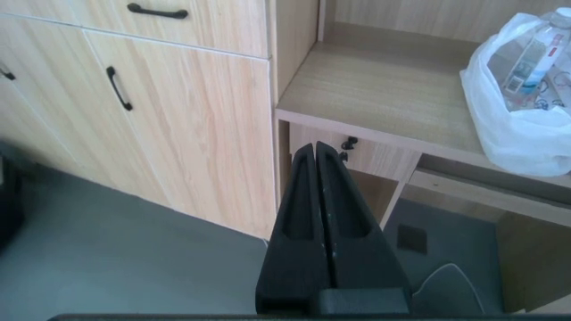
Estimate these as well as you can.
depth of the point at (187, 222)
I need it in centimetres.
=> Roughly 101.7 cm.
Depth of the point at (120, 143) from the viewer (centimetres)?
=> Depth: 80.9 cm.
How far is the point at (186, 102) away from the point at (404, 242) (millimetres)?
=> Somewhere around 848 mm.
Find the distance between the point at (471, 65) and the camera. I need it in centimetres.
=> About 54.2 cm from the camera.
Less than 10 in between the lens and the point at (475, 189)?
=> Nope
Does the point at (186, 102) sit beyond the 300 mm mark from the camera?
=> Yep
